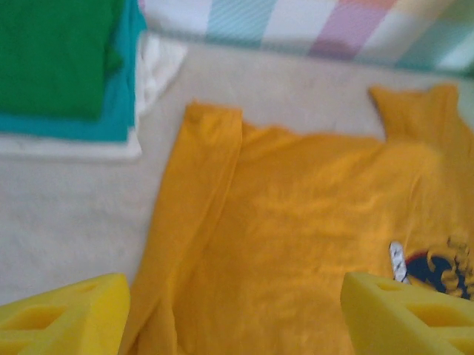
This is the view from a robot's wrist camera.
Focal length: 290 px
1. How far across, left or right, is the yellow t-shirt near x=270, y=211 from the jaws? Tell me briefly.
Just about 4.1 cm right.
2. remaining fingertip advance to the yellow t-shirt near x=270, y=211? Tell me briefly.
Roughly 20.0 cm ahead of the tips.
